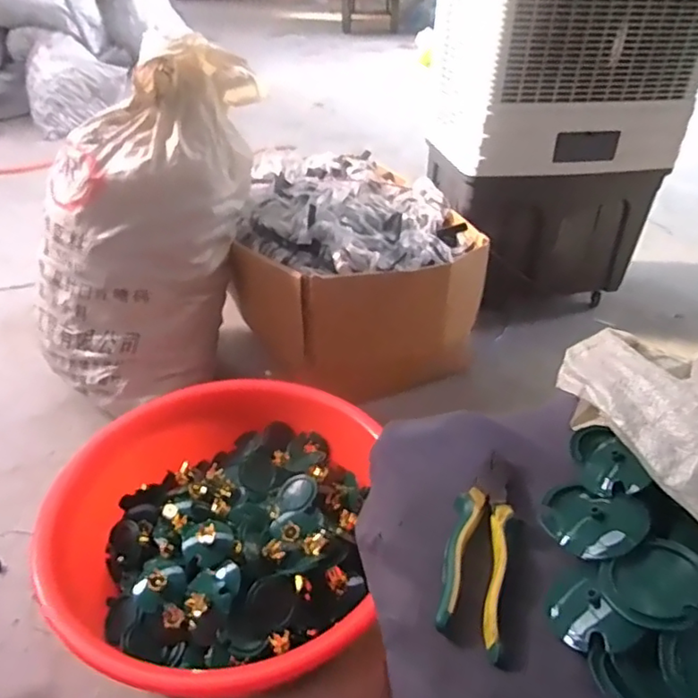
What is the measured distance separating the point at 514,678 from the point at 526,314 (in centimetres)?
135.1

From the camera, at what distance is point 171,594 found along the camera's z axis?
0.875 meters

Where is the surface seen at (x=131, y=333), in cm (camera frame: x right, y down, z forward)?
(-44.1, -3.2, 116.0)

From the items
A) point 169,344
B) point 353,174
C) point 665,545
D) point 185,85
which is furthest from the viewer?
point 353,174

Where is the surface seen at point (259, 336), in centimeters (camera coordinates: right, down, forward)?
(-21.9, -3.2, 139.3)

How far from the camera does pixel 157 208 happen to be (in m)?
1.077

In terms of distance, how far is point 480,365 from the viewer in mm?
1583

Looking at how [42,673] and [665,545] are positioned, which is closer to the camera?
[665,545]

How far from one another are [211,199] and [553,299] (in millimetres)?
1009

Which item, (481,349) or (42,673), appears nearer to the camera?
(42,673)

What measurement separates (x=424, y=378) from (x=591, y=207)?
633 millimetres

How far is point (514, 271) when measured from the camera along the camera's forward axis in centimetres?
158.3

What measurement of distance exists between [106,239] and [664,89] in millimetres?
1253

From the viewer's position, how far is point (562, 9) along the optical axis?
45.76 inches

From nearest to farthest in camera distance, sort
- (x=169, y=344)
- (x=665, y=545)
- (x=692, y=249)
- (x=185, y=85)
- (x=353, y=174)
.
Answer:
(x=665, y=545)
(x=185, y=85)
(x=169, y=344)
(x=353, y=174)
(x=692, y=249)

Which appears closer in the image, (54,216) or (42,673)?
(42,673)

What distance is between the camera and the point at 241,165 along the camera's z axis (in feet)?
3.798

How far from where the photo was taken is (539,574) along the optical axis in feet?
1.541

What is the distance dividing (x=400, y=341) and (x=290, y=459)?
0.362 m

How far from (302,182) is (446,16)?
527mm

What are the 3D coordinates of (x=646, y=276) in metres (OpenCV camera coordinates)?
(0.877, -0.215, 1.689)

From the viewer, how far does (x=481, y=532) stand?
502mm

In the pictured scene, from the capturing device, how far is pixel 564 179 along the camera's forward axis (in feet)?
4.690
